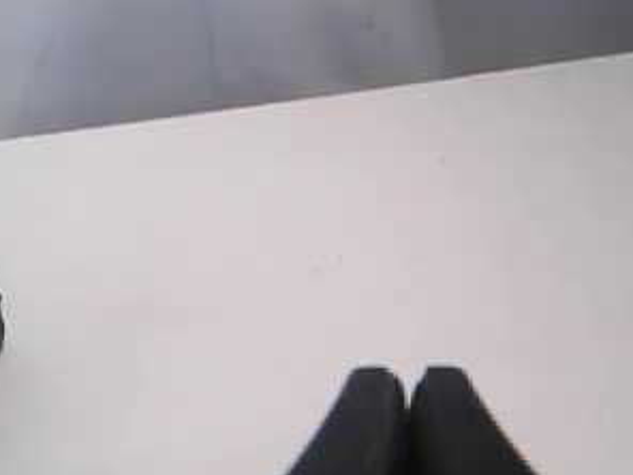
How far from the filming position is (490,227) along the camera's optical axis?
523 mm

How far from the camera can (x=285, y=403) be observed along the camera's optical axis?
43.6 centimetres

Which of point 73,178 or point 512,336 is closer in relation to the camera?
point 512,336

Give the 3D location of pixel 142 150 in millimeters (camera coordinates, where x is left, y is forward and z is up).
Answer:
(108, 662, 54)

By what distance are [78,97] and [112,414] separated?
463 mm

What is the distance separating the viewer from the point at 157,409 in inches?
17.62

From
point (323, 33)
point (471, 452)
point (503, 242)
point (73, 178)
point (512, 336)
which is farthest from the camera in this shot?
point (323, 33)

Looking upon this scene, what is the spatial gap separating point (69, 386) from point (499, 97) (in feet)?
1.057

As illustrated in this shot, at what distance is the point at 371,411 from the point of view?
103 mm

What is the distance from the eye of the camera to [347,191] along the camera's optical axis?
579mm

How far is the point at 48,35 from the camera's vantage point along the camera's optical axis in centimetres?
83.8

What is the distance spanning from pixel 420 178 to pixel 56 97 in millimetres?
396

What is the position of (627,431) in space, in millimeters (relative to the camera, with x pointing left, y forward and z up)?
(-116, 388, -72)

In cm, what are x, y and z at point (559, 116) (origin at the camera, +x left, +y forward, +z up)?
(-14.4, 61.4, 7.2)

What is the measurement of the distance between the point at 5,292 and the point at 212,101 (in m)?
0.354

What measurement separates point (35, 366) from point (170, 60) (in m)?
0.408

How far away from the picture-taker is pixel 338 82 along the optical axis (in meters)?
0.827

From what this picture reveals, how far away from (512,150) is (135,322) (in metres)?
0.229

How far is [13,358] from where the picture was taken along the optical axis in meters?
0.496

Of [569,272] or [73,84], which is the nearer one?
[569,272]

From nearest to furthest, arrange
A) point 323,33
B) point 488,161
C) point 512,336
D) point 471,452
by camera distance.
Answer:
point 471,452
point 512,336
point 488,161
point 323,33

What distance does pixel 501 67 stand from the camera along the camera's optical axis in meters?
0.843

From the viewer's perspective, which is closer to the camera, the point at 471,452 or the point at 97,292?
the point at 471,452
